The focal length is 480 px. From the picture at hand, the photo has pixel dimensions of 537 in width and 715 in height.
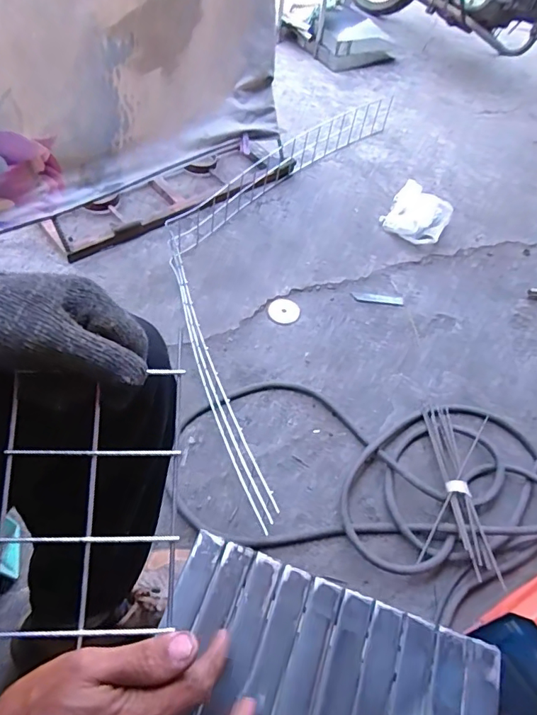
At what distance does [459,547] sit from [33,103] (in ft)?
3.498

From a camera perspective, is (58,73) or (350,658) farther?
(58,73)

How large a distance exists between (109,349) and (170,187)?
1.047 metres

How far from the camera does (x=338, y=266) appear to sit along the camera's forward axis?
1179 millimetres

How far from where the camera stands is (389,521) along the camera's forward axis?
2.680ft

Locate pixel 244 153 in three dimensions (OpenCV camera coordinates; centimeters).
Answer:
(-6.5, -55.6, 131.3)

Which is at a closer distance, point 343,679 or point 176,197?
point 343,679

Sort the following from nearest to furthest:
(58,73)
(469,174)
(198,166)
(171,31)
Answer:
1. (58,73)
2. (171,31)
3. (198,166)
4. (469,174)

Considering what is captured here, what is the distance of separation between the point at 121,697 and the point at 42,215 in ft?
3.180

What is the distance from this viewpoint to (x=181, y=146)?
1198 millimetres

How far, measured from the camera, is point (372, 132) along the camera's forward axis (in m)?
1.579

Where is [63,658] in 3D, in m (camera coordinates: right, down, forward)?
(-0.121, 0.178, 0.284)

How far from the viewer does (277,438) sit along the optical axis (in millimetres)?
893

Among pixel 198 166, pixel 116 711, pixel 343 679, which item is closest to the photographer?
pixel 116 711

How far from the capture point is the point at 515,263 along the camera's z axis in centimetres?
126.6

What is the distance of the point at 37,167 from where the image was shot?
0.974 metres

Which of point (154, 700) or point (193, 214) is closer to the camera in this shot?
point (154, 700)

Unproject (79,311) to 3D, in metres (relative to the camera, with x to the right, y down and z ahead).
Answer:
(-0.122, -0.030, 0.311)

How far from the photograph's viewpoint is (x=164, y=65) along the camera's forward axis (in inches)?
42.45

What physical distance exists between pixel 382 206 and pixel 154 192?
624 mm

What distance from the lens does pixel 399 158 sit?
148.2cm

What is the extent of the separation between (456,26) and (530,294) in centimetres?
127.9

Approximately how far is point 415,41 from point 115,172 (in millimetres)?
1655
